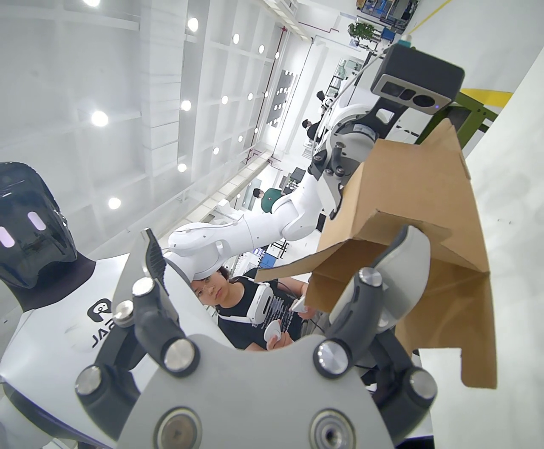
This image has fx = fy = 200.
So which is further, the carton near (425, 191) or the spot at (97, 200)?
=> Between the carton near (425, 191) and the spot at (97, 200), the greater distance from the camera belongs to the spot at (97, 200).
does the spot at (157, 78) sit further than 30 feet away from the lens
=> No
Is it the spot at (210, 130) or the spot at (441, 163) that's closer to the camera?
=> Looking at the spot at (210, 130) and the spot at (441, 163), what sits nearer the lens is the spot at (441, 163).
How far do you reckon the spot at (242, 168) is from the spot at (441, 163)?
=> The Euclidean distance from the spot at (242, 168) to the spot at (441, 163) measures 21.1 feet.
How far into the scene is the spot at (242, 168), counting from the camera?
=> Along the camera's viewing axis, the spot at (242, 168) is 20.9 feet out.
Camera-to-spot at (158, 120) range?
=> In this image, the depth of the spot at (158, 120) is roughly 12.4 feet.
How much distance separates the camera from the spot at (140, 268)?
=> The estimated depth of the spot at (140, 268) from the camera is 0.3 feet.
